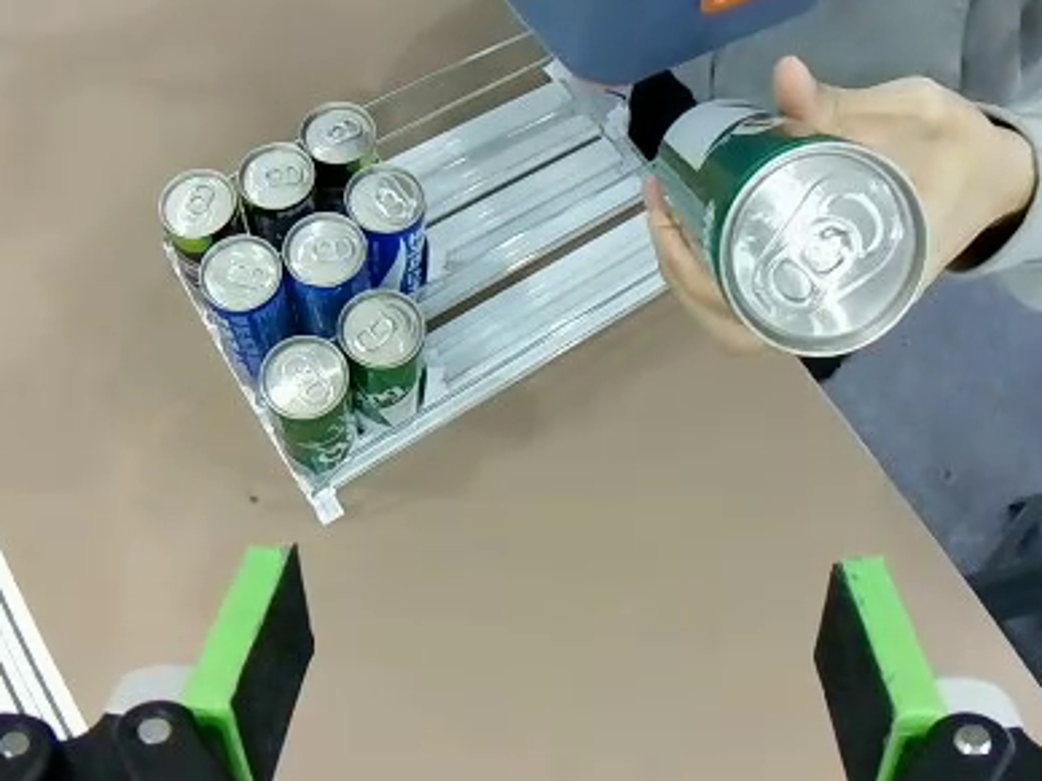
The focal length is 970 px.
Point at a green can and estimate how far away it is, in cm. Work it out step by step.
Pixel: (302, 377)
Edges: (271, 409), (348, 400)
Apparent size = √((348 - 271)² + (409 - 400)²) = 78 px
True size ≈ 4.5 cm
Depth = focal length · true size / apparent size = 970 · 4.5 / 78 = 56.0 cm
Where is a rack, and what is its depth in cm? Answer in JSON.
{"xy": [516, 148], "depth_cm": 79.4}
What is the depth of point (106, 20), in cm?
80.6
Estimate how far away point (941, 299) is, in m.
1.88
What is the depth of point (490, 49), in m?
0.83
